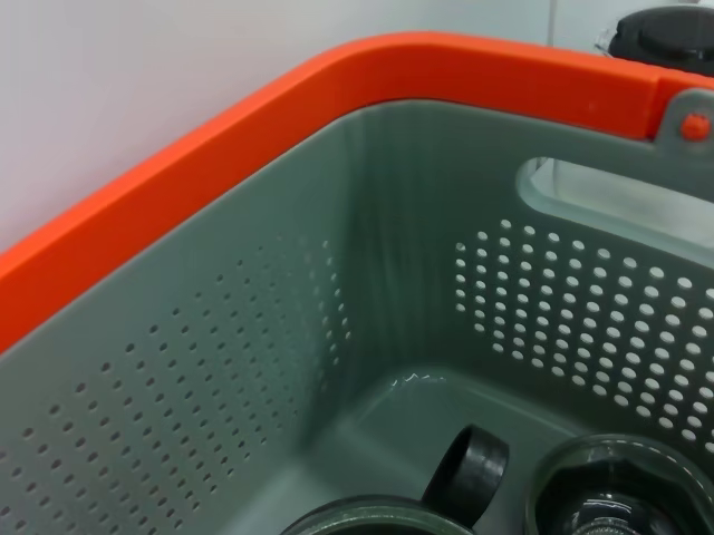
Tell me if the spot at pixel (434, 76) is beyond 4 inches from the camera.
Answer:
yes
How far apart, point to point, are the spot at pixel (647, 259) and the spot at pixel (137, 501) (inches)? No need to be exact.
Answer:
9 inches
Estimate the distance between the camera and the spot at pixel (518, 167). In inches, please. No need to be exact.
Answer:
10 inches
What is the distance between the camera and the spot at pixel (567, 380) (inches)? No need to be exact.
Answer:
13 inches
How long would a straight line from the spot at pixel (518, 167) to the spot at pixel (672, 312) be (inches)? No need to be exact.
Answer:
3 inches
